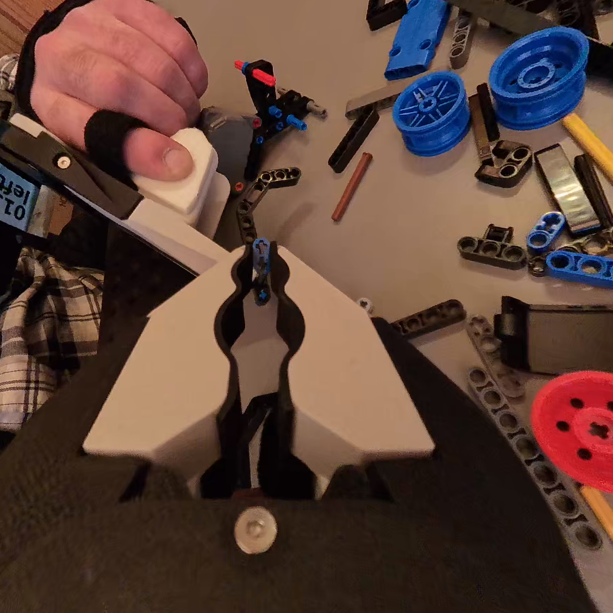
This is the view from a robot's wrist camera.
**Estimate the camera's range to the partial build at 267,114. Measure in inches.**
~8.7 inches

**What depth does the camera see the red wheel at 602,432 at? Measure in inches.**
~4.8 inches

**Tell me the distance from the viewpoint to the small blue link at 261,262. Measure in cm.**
~14.3 centimeters

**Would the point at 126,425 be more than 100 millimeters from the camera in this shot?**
no

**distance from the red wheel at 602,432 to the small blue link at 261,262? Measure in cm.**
~12.0 centimeters

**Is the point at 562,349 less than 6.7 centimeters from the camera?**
no

